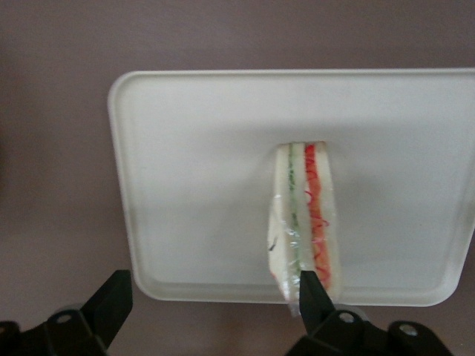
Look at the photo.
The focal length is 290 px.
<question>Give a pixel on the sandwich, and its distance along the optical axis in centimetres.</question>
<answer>column 304, row 223, 25.5 cm</answer>
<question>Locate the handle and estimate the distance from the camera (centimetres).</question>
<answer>No handle in view</answer>
